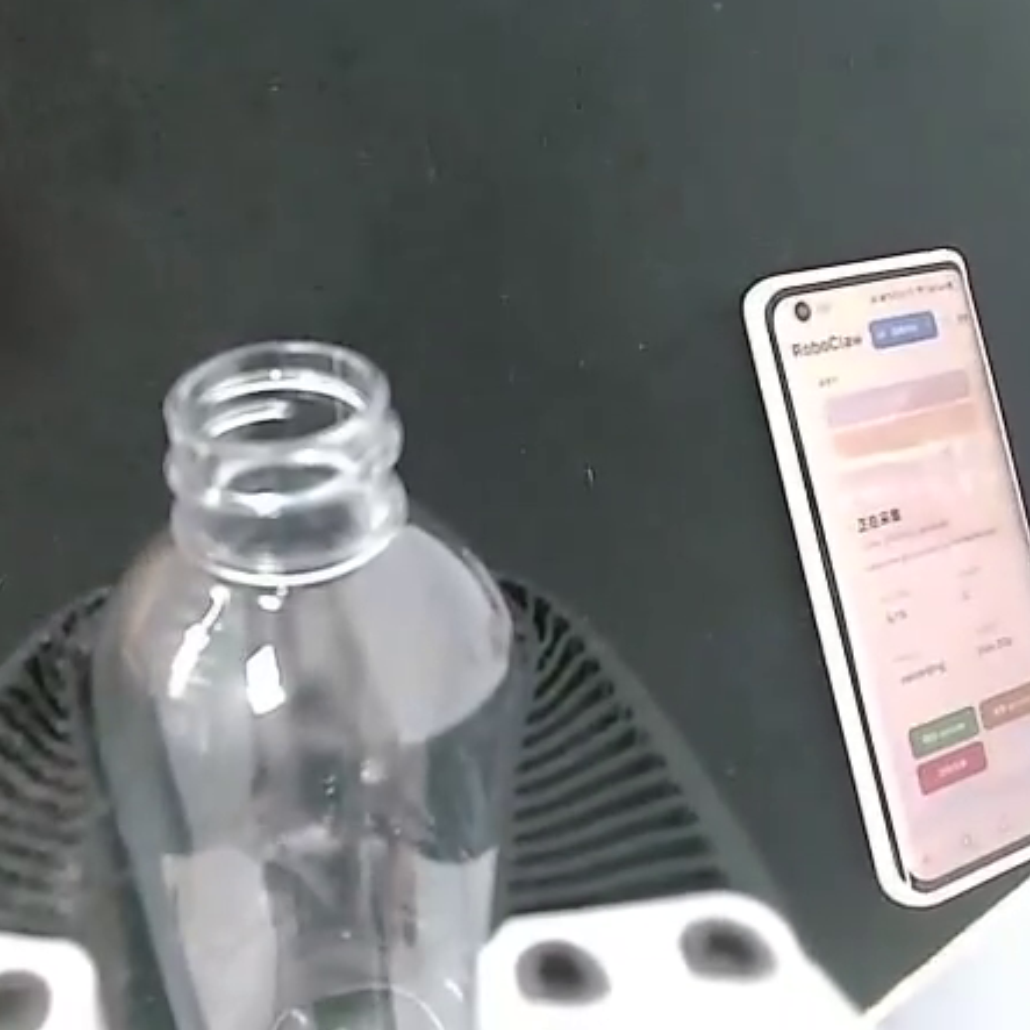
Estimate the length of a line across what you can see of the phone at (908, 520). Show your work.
Actual size ≈ 15.8 cm
Endpoints: (846, 266), (996, 875)
Apparent size = √((996 − 846)² + (875 − 266)²) = 627 px
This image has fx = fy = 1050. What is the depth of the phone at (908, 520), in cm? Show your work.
Distance = focal length × actual size ÷ apparent size = 1050 × 15.8 ÷ 627 = 26.5 cm
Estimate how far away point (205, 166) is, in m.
0.224
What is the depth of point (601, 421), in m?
0.246
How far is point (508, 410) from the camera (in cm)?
23.9
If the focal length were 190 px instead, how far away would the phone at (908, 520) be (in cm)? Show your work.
Distance = focal length × actual size ÷ apparent size = 190 × 15.8 ÷ 627 = 4.8 cm
